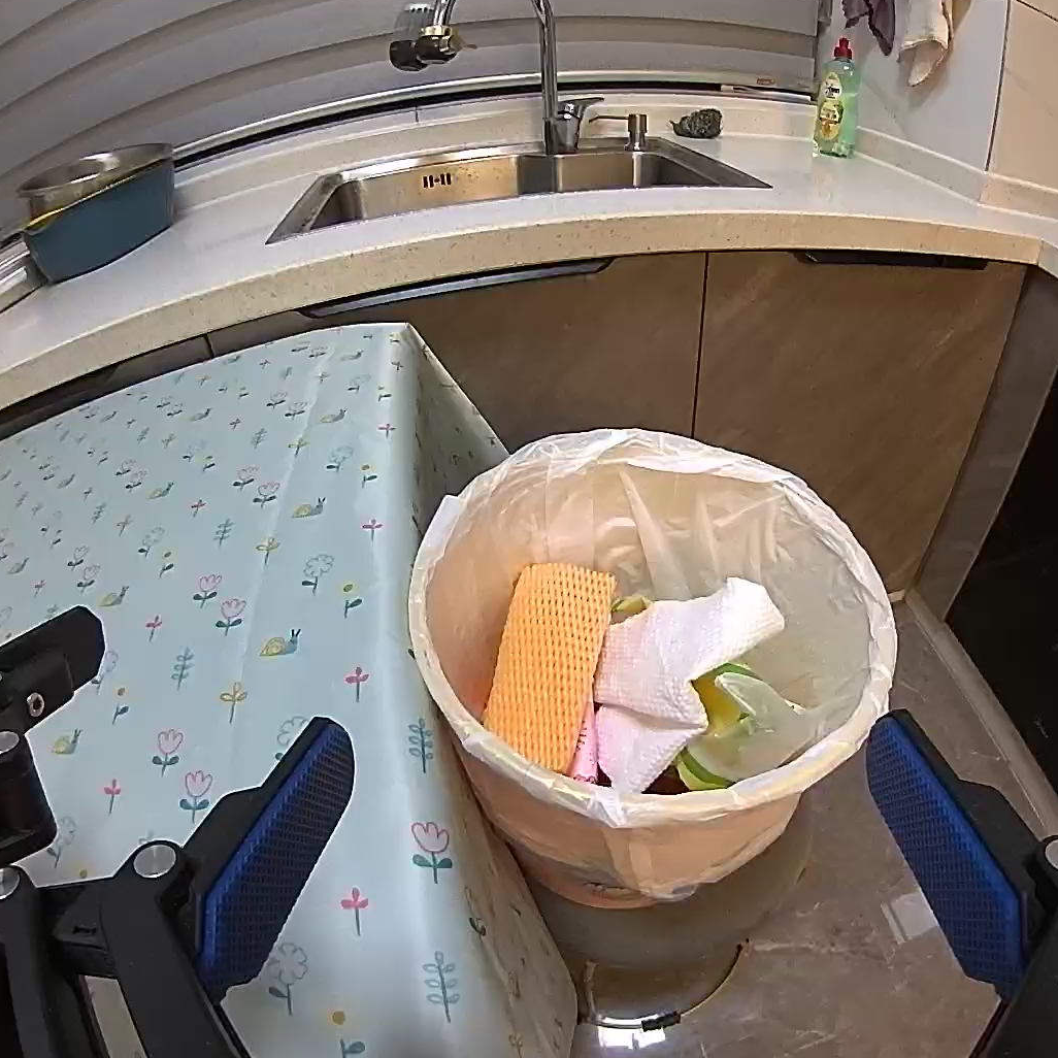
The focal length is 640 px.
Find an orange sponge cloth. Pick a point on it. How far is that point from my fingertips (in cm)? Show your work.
Where the fingertips would meet: pixel (616, 724), depth ≈ 12.9 cm
Orange sponge cloth: pixel (553, 637), depth ≈ 38.3 cm
Forward = object depth − fingertip depth = 38.3 − 12.9 = 25.4 cm
Right of the fingertips ≈ -3.6 cm
Down from the fingertips ≈ 1.8 cm
Straight-line distance = √(forward² + right² + down²) = √(25.4² + (-3.6)² + 1.8²) = 25.7 cm
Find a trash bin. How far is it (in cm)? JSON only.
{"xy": [667, 511], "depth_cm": 42.6}
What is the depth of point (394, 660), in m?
0.266
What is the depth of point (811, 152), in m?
0.917
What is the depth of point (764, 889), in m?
0.455
